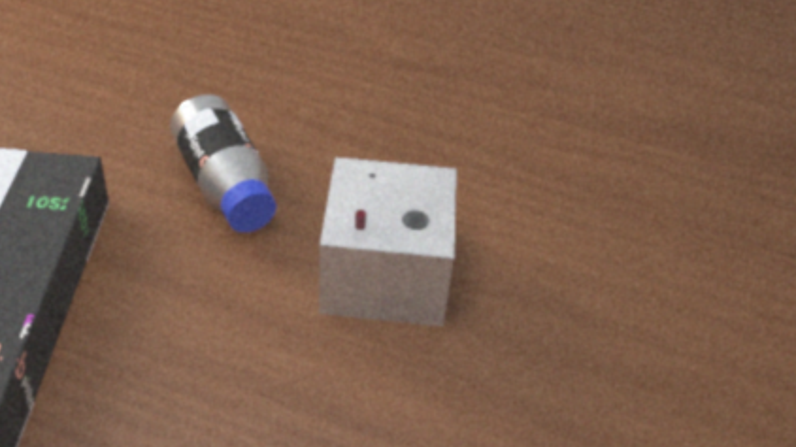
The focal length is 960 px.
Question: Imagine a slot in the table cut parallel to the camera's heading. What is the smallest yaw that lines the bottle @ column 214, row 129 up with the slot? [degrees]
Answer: 31

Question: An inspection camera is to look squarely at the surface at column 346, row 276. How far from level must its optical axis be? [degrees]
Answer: 0

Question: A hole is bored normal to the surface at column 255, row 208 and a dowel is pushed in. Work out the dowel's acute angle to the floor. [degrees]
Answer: 0

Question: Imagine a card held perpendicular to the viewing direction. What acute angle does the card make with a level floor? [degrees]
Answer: 45

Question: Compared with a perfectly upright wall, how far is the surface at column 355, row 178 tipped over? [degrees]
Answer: 90

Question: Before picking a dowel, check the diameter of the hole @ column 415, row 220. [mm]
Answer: 15

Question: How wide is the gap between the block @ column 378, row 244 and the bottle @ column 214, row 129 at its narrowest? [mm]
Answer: 34

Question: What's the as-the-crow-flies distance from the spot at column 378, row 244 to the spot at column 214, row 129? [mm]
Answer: 145

